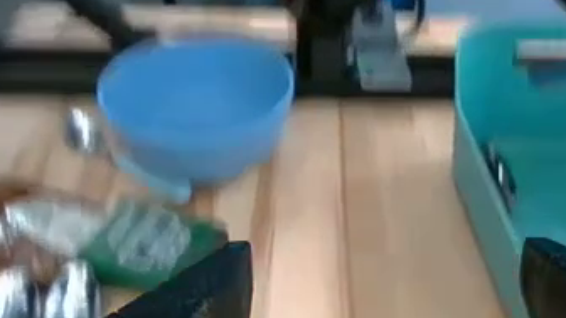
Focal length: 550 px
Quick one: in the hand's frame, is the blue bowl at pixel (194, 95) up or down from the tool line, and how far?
1.9 in down
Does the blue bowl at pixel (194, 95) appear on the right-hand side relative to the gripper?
No
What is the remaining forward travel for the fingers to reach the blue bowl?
Approximately 15.2 in
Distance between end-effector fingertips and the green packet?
Approximately 11.5 in
